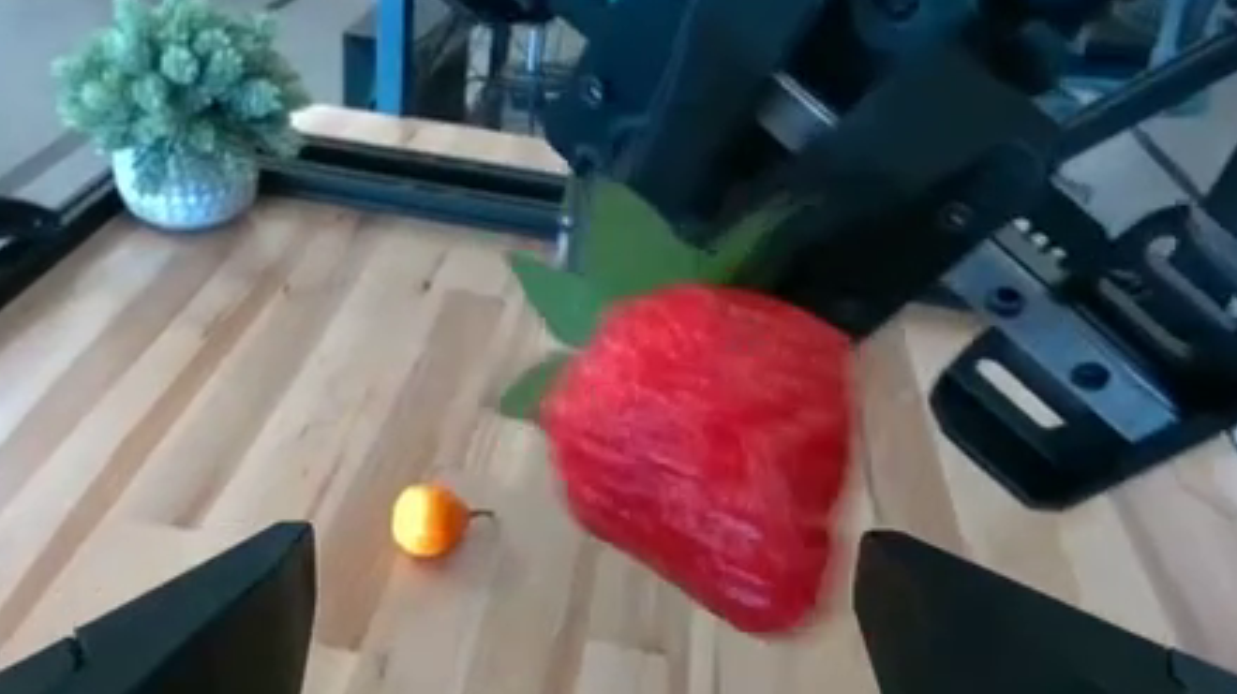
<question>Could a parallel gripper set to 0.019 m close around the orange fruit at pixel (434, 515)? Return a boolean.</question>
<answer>false</answer>
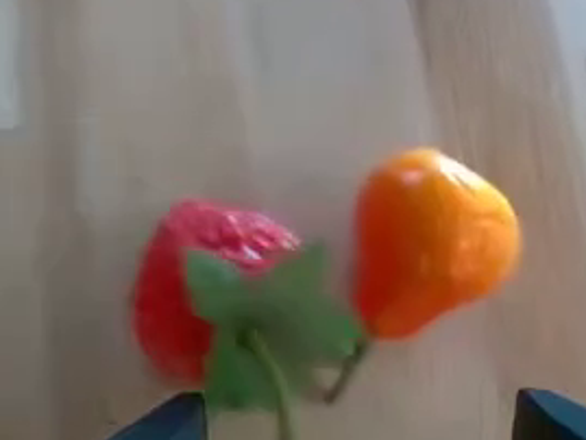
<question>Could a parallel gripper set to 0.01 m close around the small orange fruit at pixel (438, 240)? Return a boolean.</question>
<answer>false</answer>
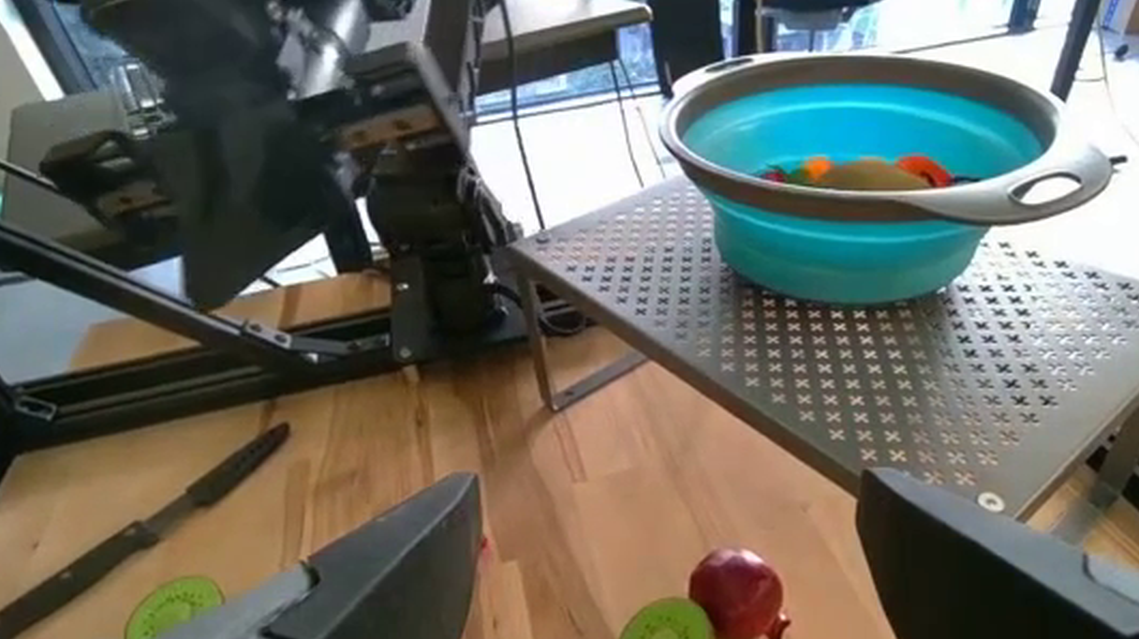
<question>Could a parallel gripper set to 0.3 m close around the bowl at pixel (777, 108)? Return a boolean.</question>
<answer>true</answer>
